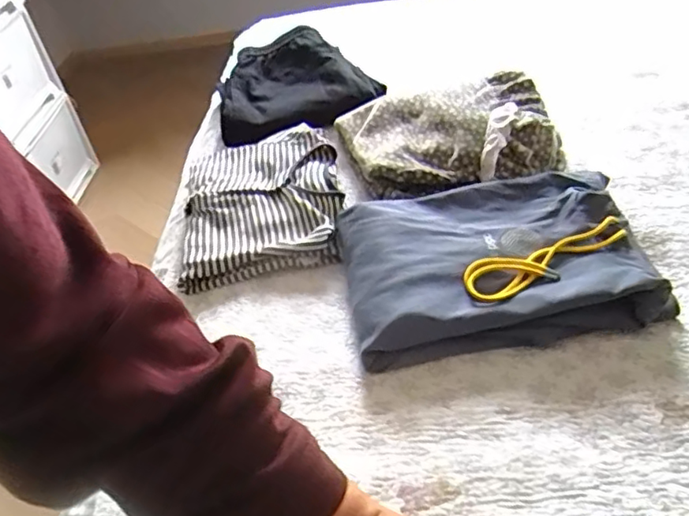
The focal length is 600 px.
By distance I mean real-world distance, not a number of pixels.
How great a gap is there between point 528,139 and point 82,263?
625 millimetres

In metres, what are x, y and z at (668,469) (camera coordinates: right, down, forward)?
(0.269, 0.175, 0.493)

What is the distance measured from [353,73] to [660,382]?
0.708 meters

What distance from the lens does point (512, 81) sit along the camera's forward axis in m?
0.898

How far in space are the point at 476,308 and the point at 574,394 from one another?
12.0 centimetres

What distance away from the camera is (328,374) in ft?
2.011

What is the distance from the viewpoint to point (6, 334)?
0.781 feet

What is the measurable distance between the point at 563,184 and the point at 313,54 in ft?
1.854

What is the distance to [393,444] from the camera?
0.543 metres

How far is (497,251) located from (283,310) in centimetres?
24.8

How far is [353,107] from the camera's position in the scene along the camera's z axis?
93.8 centimetres

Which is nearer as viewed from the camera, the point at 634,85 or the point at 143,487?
the point at 143,487

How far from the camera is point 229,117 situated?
995 millimetres

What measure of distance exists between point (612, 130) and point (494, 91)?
190mm

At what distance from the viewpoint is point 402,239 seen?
0.680 meters

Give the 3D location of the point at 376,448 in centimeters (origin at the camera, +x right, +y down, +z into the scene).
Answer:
(2.9, 16.9, 54.3)

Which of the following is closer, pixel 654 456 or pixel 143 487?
pixel 143 487

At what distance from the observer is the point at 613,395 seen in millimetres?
551

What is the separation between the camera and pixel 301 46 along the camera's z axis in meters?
1.117

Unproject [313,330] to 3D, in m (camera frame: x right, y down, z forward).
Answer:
(-0.033, 0.078, 0.661)

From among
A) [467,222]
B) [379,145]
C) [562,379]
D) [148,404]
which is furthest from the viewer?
[379,145]

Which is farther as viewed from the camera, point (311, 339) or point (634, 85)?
point (634, 85)

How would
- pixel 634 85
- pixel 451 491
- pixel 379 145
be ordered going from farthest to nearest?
1. pixel 634 85
2. pixel 379 145
3. pixel 451 491
